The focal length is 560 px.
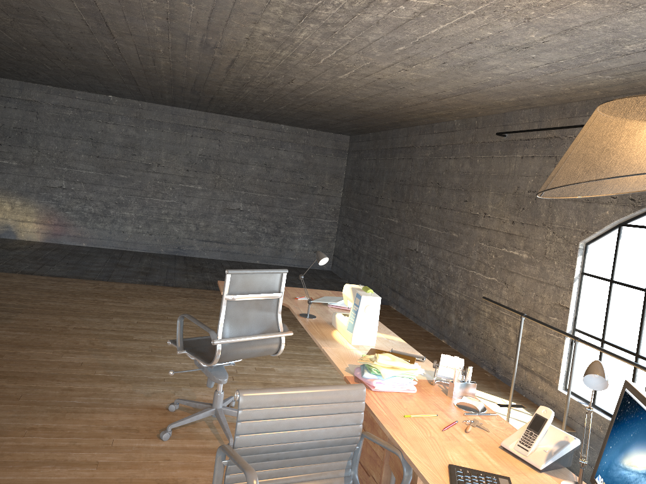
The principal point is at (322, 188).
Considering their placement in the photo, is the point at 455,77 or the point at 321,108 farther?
the point at 321,108

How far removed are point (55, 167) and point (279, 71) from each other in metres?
5.91

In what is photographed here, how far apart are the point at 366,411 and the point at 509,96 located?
10.1ft

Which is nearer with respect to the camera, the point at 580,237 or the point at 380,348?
the point at 380,348

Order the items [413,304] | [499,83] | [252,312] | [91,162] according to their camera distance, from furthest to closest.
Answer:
[91,162] > [413,304] > [499,83] > [252,312]

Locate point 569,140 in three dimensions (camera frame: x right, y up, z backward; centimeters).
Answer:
(205, 39, -461)

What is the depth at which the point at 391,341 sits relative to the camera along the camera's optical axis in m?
3.10

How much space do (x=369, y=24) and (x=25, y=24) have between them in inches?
122

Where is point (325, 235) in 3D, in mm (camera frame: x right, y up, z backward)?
(42, -901, -10564)

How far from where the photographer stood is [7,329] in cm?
457

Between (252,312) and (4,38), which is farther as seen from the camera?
(4,38)

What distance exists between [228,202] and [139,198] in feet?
5.07

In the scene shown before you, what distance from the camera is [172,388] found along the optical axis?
12.7 ft

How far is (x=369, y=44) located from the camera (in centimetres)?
370

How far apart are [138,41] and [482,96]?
299cm

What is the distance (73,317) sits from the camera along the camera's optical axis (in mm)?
5143

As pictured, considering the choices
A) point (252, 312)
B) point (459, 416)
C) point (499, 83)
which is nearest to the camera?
point (459, 416)

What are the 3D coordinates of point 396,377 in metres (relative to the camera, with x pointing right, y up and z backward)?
(0.31, -0.79, -2.33)

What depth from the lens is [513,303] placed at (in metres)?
5.05

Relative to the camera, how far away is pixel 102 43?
4.95 metres

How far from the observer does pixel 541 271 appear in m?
4.74

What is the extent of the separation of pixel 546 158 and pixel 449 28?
2.25 metres

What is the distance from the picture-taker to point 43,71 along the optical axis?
7480mm
